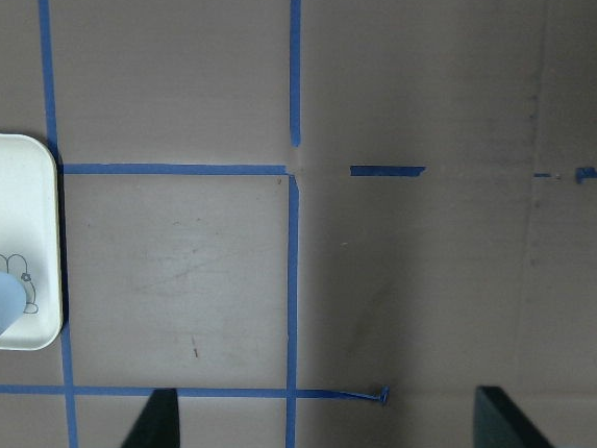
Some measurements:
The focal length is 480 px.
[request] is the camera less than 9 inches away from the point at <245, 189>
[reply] No
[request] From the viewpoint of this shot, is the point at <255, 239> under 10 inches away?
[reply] No
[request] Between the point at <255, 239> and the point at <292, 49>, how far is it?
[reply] Approximately 7.5 inches
